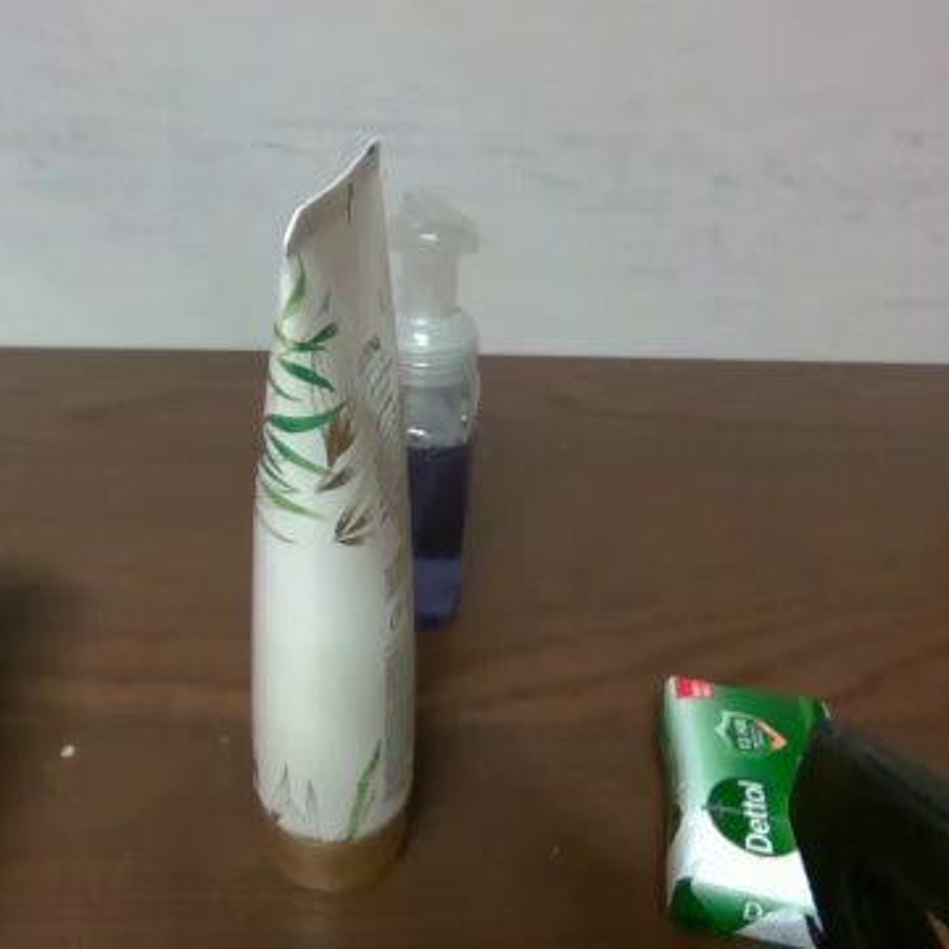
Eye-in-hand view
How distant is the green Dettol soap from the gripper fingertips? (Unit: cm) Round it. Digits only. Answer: 24
